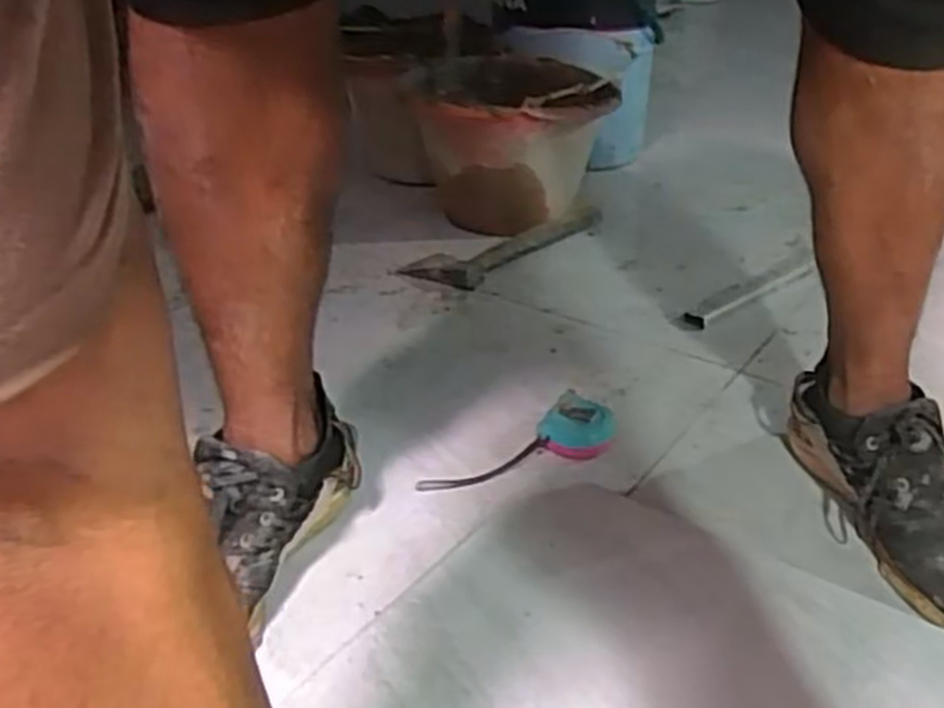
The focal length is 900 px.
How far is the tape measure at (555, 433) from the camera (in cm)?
81.5
